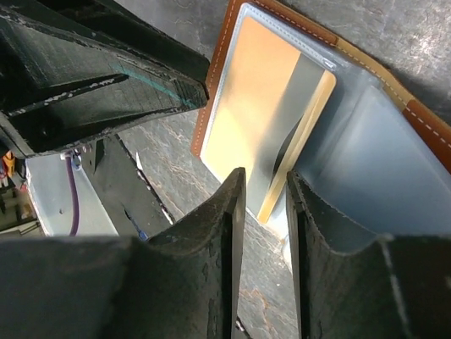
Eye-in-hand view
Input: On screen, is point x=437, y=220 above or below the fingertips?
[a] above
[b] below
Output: [b] below
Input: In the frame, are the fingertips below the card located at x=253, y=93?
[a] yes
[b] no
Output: [a] yes
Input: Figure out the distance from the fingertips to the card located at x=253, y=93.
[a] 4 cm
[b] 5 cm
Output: [a] 4 cm
